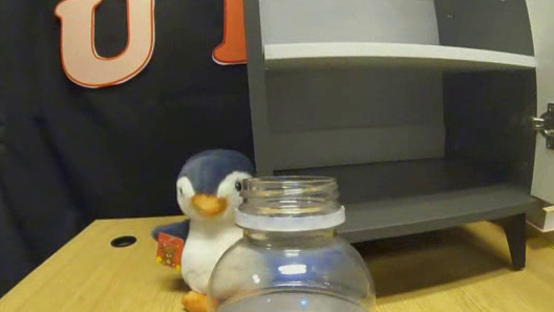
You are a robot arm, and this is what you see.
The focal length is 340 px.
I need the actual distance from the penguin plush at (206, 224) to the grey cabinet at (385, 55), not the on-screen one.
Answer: 30.1 cm
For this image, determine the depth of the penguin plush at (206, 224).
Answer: 40.7 cm
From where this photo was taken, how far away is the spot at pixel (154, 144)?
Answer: 79.4 cm
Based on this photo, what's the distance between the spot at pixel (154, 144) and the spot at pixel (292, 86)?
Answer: 39.8 cm
